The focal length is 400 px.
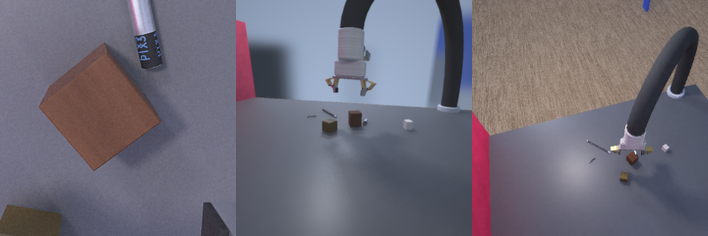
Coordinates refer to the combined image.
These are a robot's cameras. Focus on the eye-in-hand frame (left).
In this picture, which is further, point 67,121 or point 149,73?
point 149,73

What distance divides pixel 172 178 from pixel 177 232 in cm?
3.3

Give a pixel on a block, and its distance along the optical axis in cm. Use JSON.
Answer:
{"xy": [99, 107], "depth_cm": 16.0}

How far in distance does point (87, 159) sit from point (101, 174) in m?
0.052

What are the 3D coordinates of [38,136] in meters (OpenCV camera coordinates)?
(-0.042, 0.010, 0.209)

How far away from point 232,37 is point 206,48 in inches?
0.53

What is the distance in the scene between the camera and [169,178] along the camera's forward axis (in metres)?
0.220

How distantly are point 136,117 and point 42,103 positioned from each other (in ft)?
0.128

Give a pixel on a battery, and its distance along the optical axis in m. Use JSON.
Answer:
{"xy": [145, 32], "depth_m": 0.187}

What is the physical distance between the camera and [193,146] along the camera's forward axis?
0.707 ft

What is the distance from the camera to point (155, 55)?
0.190m

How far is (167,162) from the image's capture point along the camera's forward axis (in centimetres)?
21.7

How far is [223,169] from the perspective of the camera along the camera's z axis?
220 mm

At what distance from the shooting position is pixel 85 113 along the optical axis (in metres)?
0.161

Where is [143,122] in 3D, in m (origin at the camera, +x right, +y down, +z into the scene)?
(0.010, 0.002, 0.163)

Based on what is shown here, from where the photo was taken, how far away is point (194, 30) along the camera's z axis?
7.82 inches

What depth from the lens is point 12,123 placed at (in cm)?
20.6
